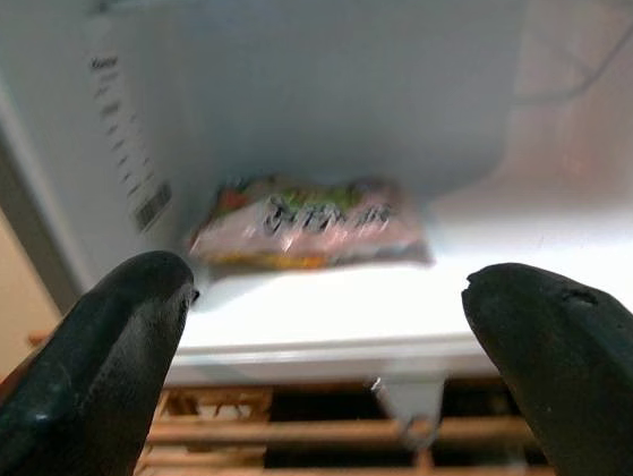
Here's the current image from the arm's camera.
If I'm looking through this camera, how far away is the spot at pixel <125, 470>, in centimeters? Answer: 7.2cm
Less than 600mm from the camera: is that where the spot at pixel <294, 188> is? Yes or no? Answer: yes
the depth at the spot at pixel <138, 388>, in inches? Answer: 2.9in
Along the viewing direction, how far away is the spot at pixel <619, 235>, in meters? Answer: 0.321m
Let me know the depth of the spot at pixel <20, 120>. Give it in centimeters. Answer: 20.9cm
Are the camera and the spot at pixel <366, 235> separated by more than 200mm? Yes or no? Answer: yes
